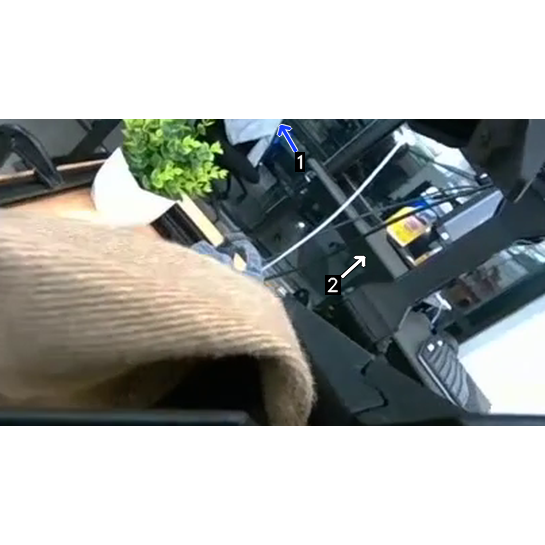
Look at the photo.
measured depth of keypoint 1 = 3.4 m
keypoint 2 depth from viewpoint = 1.3 m
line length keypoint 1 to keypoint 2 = 2.4 m
